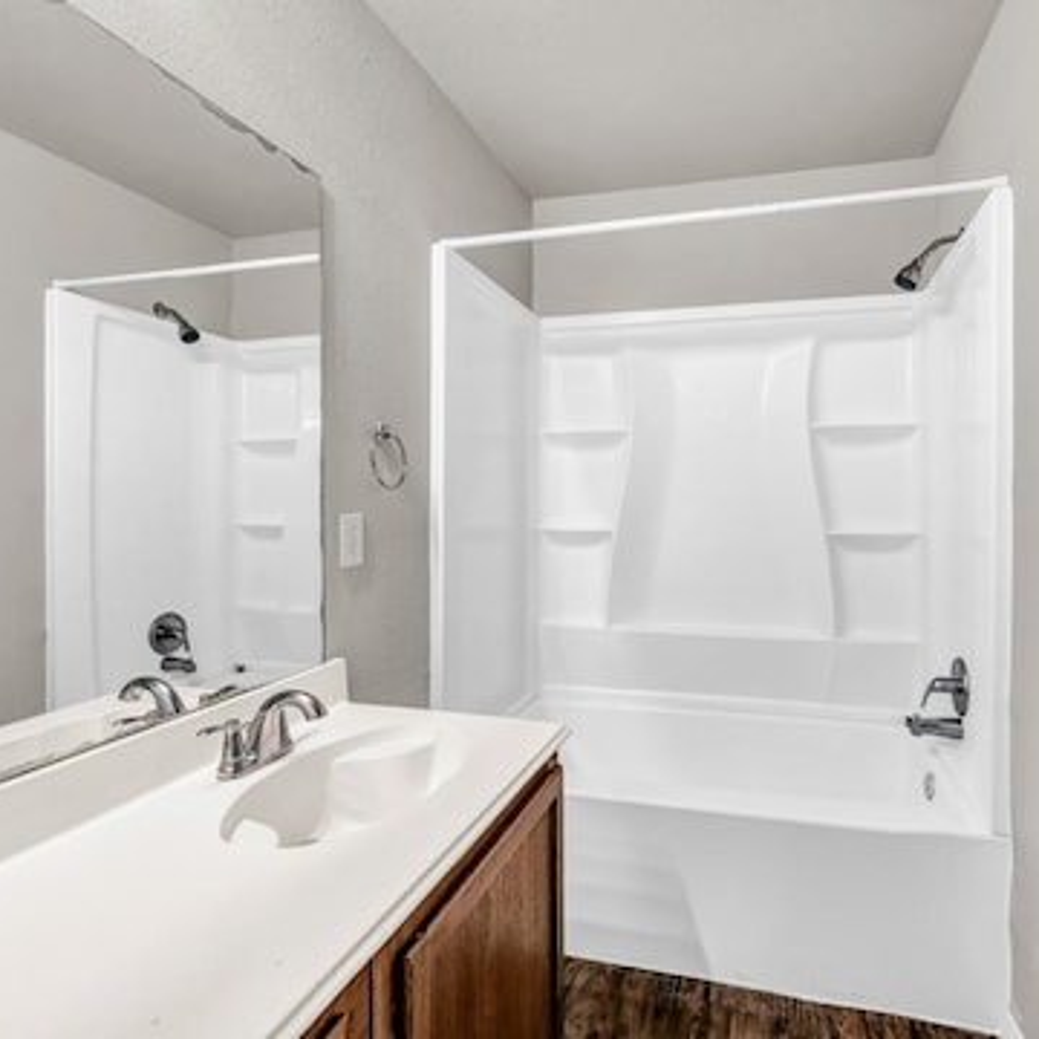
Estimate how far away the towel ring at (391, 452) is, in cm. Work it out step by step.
Edges: (389, 423), (389, 490)
True size ≈ 16.6 cm
Size in pixels = 490 − 423 = 67 px
Focal length ≈ 670 px
Depth = focal length × true size / size in pixels = 670 × 16.6 / 67 = 166.0 cm
